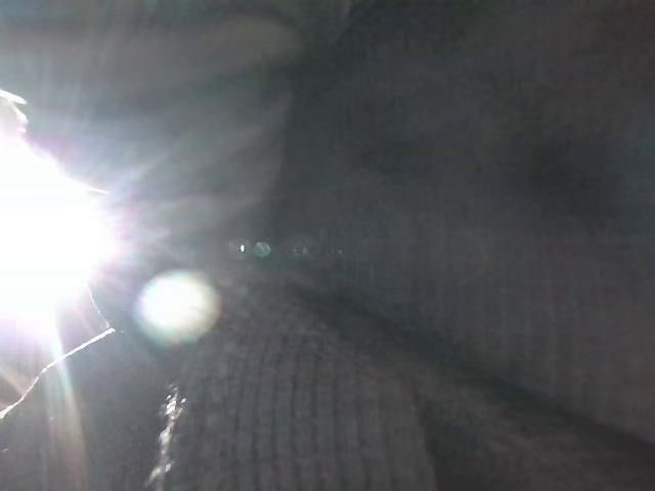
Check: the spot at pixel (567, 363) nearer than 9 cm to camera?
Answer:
yes
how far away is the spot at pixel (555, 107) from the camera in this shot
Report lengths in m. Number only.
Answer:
0.059
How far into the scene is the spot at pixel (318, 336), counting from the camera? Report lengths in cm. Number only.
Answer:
4.9
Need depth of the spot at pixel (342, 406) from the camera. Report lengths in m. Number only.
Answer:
0.039
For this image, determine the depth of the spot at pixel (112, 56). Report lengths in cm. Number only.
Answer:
6.5
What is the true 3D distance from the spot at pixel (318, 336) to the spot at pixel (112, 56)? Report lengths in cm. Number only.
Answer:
6.9
